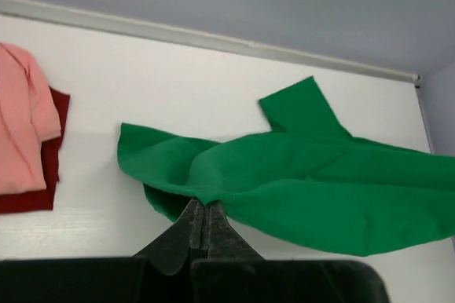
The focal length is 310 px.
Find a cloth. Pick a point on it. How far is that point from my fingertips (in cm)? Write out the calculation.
Where the fingertips would meet: at (206, 200), depth ≈ 14.9 cm
Cloth: at (11, 114), depth ≈ 41.0 cm
Ahead = object depth − fingertip depth = 41.0 − 14.9 = 26.1 cm
Right of the fingertips ≈ -27.4 cm
Down from the fingertips ≈ -8.6 cm
Straight-line distance = √(ahead² + right² + down²) = √(26.1² + (-27.4)² + (-8.6)²) = 38.8 cm
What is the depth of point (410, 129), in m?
0.797
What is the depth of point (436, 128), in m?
0.853
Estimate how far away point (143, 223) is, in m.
0.489
